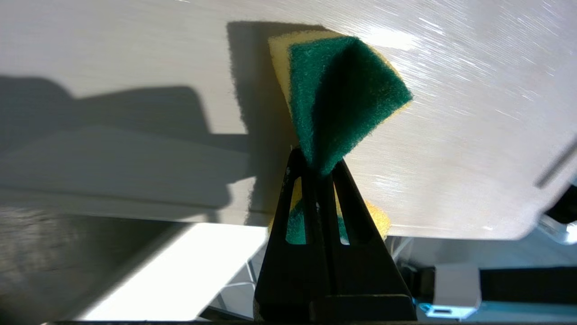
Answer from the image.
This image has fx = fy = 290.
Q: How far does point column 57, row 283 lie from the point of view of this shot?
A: 21.4 centimetres
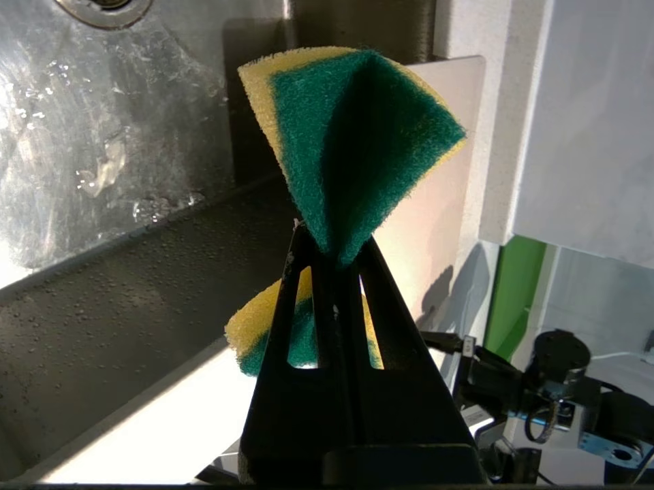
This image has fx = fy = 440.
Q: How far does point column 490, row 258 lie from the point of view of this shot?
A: 75.9 centimetres
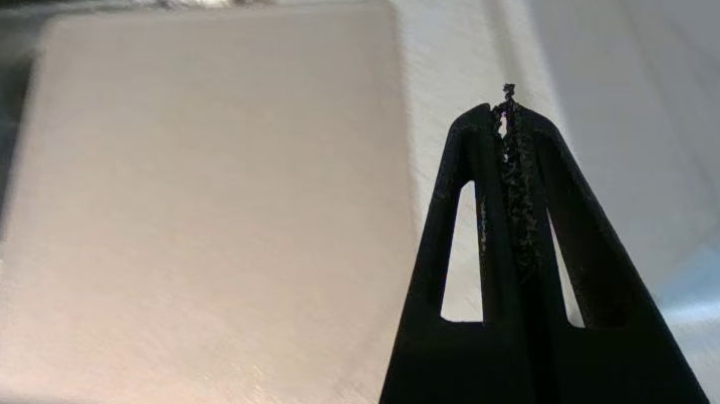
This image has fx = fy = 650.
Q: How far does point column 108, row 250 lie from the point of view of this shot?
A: 39.9 centimetres
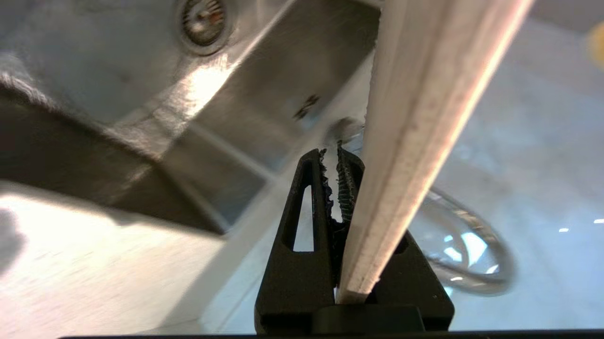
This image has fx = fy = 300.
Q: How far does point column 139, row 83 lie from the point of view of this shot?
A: 45.4 centimetres
